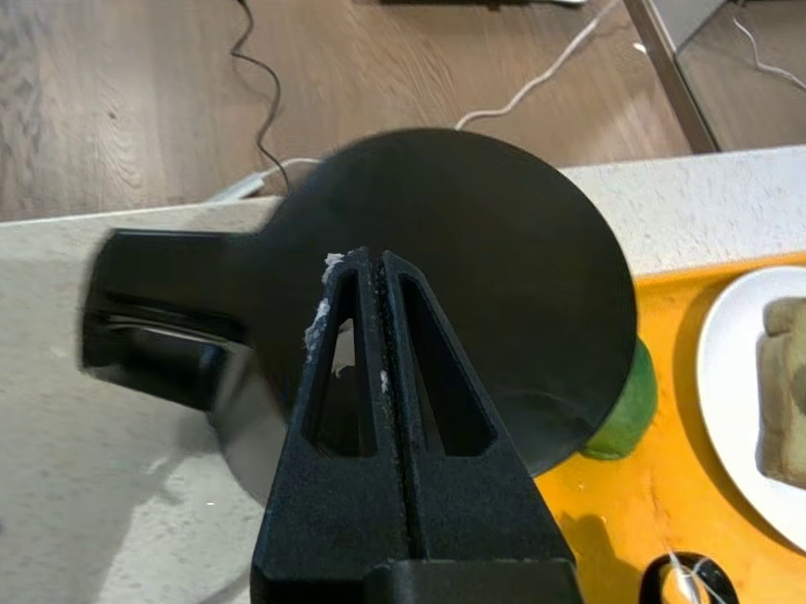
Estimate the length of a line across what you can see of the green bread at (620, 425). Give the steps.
True size ≈ 6.2 cm
Opposite edges: (604, 459), (651, 364)
Size in the image = √((651 − 604)² + (459 − 364)²) = 106 px
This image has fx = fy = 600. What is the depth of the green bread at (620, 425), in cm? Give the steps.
Depth = focal length × true size ÷ size in the image = 600 × 6.2 ÷ 106 = 35.1 cm
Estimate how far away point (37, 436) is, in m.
0.334
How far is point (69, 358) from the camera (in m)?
0.350
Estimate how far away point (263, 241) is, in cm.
19.0
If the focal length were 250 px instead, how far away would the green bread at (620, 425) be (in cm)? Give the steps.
Depth = focal length × true size ÷ size in the image = 250 × 6.2 ÷ 106 = 14.6 cm
